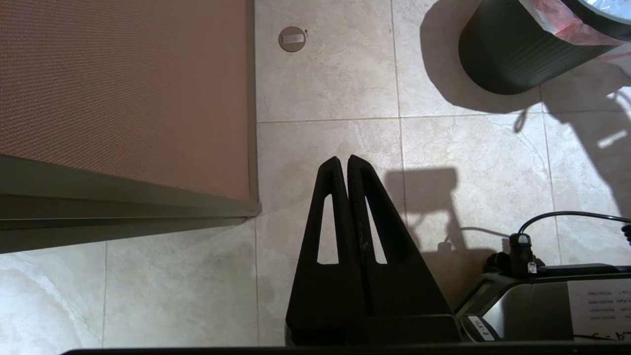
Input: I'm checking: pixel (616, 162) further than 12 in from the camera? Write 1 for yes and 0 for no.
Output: 1
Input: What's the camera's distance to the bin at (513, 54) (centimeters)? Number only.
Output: 54.7
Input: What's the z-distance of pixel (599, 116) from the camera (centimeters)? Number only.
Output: 67.1
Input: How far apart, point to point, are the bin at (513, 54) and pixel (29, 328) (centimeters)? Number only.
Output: 103.5
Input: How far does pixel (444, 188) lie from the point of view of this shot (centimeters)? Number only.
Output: 65.7
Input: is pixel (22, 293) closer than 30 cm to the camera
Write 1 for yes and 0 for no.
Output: 0
